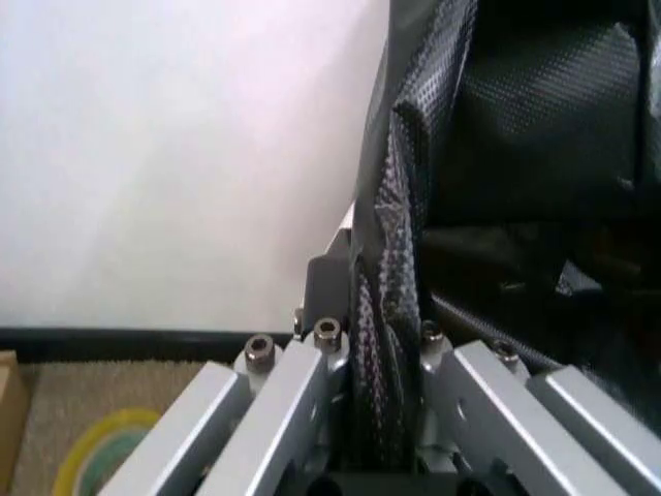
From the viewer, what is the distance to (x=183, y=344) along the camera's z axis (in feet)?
1.516

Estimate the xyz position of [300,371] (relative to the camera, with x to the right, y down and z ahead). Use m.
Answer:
(-0.007, 0.021, 0.078)

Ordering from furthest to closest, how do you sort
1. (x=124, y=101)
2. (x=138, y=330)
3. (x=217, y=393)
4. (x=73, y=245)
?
(x=138, y=330) > (x=73, y=245) > (x=124, y=101) > (x=217, y=393)

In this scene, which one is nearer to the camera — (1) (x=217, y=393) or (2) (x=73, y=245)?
(1) (x=217, y=393)

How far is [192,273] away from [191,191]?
0.091 metres

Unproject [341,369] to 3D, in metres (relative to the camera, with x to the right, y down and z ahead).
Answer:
(0.004, 0.024, 0.090)

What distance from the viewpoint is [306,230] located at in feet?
1.295

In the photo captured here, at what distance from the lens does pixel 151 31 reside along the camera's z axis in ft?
0.836

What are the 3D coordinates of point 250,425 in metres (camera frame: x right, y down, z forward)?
(-0.015, 0.026, 0.065)

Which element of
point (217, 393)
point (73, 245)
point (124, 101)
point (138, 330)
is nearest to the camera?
point (217, 393)

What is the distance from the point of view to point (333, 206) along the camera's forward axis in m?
0.382

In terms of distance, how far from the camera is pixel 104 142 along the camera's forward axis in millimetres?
294

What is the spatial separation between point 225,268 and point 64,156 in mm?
174

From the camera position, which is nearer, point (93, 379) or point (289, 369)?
point (289, 369)

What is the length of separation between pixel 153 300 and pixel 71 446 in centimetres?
15.6

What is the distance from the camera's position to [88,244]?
0.348 metres

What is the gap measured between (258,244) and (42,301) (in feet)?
0.819

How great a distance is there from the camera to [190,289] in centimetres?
41.2

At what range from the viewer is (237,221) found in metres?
0.368

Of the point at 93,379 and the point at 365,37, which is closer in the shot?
the point at 365,37

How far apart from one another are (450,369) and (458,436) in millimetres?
12

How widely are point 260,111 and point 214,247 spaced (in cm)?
13.8

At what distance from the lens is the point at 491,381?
0.072 m
